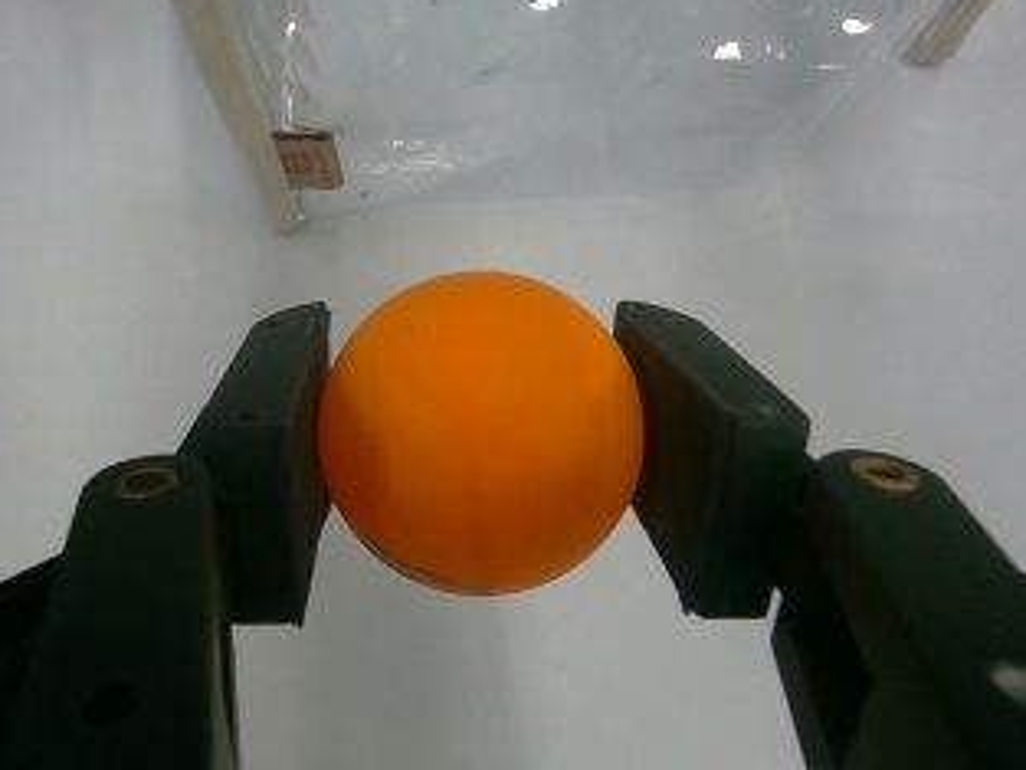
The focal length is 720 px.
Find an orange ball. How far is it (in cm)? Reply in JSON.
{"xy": [483, 424], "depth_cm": 8.4}
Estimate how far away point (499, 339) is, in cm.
8.9
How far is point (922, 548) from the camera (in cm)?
6.1
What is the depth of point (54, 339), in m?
0.266
